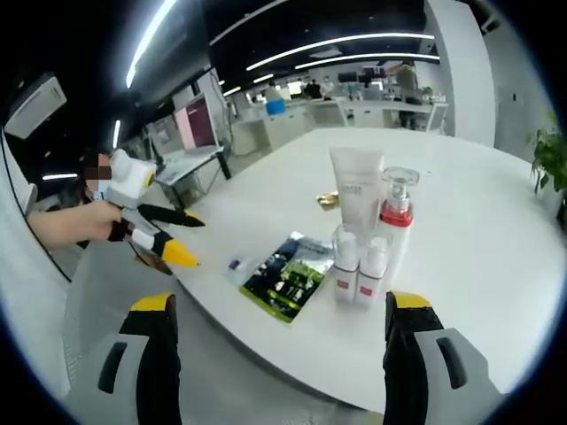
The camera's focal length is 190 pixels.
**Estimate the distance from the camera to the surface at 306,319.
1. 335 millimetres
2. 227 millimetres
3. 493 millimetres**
2

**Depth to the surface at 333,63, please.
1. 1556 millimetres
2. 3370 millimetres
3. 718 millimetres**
2

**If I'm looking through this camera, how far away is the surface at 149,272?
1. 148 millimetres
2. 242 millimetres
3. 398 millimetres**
3

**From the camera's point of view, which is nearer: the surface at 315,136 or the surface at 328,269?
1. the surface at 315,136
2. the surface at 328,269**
2

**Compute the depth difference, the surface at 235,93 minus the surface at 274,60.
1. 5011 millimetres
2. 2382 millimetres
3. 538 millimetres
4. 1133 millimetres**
3

